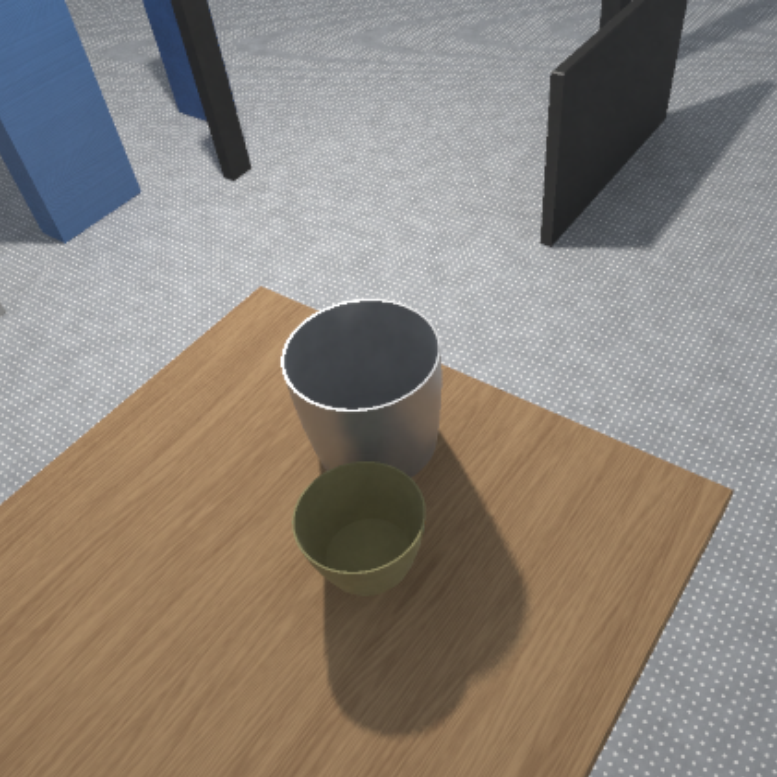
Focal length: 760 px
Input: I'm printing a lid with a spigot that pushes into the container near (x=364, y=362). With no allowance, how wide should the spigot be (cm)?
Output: 12
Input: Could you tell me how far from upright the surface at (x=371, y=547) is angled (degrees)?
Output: 90
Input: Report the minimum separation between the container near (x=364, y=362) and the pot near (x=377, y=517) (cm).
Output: 1
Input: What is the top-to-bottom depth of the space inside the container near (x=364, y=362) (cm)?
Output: 11
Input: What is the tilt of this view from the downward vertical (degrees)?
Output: 44
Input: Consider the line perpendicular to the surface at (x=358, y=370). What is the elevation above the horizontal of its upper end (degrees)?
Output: 6
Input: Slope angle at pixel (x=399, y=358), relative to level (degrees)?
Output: 85
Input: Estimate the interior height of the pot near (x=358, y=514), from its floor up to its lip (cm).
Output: 6
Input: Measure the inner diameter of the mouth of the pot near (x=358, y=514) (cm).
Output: 10
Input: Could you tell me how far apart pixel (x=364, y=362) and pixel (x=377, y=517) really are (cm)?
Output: 15
